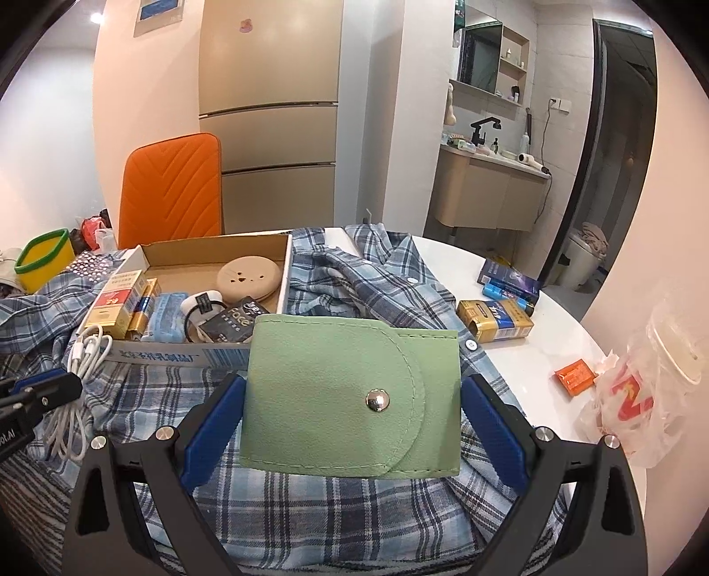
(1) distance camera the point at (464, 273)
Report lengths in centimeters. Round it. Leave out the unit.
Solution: 38
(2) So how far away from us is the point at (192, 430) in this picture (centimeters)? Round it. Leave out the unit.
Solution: 7
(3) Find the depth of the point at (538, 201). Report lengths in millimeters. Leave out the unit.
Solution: 1310
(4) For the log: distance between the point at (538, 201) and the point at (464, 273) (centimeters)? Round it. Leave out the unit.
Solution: 145
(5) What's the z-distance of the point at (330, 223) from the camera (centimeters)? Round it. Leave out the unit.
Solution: 111
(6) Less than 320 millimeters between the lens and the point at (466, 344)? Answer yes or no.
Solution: yes
